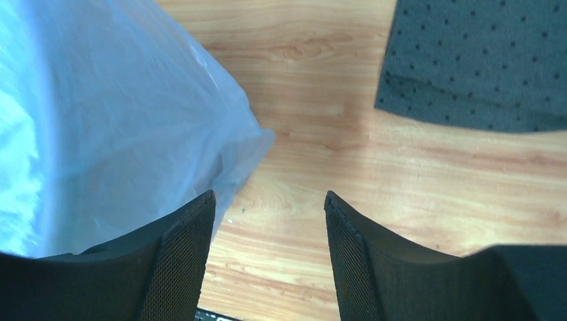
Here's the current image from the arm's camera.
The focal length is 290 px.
<question>If you want to line up with the dark grey dotted cloth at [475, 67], is it a left or a right move? Format: JSON</question>
<answer>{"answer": "right"}</answer>
<question>How far to go forward till I'm level with the dark grey dotted cloth, in mm? Format: JSON</question>
<answer>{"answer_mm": 164}</answer>
